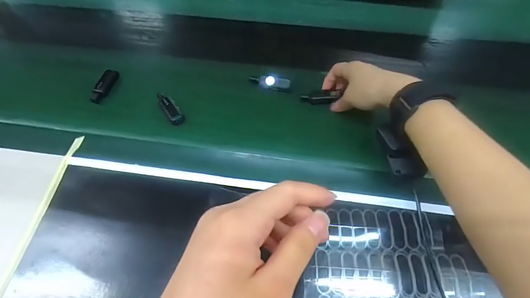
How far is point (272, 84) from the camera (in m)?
0.400
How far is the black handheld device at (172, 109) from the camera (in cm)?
39.2
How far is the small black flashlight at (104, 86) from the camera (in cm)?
41.5
